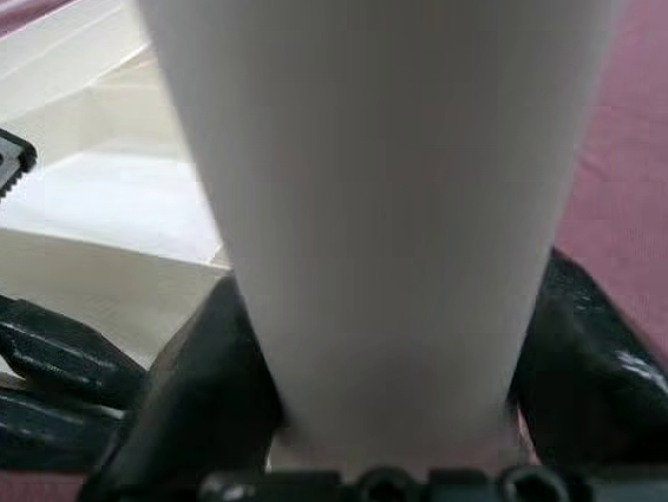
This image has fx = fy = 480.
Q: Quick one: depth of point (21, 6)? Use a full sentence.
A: Seen from the camera, point (21, 6) lies at a depth of 558 millimeters.
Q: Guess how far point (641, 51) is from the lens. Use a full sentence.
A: Point (641, 51) sits 351 millimeters from the camera.
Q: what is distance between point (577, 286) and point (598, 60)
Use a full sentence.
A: The segment joining point (577, 286) and point (598, 60) has a length of 32 millimeters.
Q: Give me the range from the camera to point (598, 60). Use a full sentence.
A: The scene depth at point (598, 60) is 48 millimeters.
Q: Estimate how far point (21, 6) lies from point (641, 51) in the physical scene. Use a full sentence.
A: The vector from point (641, 51) to point (21, 6) has a length of 649 millimeters.
